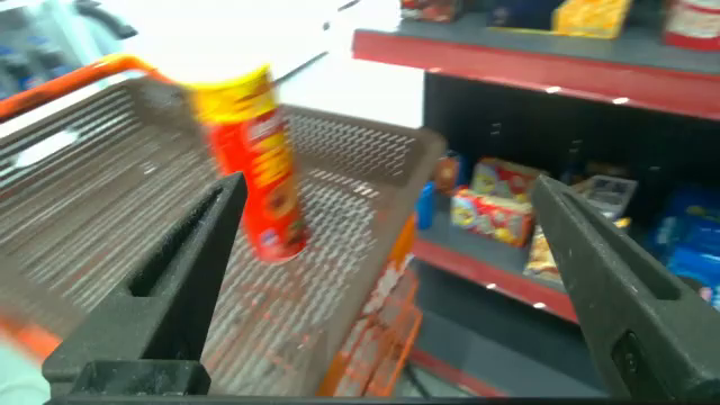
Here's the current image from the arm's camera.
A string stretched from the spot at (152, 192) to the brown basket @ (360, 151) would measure 0.29 m.
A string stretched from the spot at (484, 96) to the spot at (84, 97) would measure 0.66 m.
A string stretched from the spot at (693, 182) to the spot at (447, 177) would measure 0.43 m.
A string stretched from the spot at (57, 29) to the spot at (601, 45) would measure 1.67 m.
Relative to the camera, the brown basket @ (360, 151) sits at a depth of 0.48 m.
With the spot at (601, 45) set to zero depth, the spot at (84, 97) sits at 0.09 m.
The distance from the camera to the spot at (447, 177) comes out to 0.83 m.
